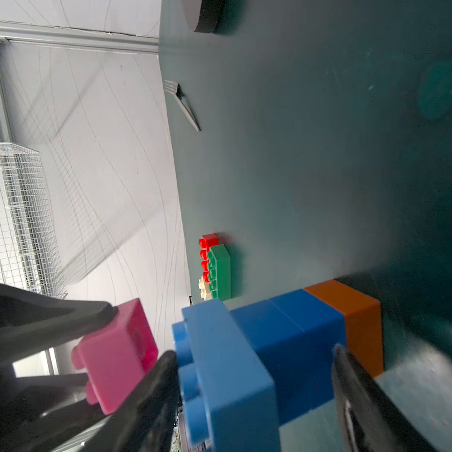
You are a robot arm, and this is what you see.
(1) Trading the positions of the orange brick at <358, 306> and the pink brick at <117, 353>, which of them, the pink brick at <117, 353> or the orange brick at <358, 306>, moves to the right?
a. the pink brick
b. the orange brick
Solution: a. the pink brick
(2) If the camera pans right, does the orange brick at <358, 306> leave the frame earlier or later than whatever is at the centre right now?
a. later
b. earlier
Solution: a. later
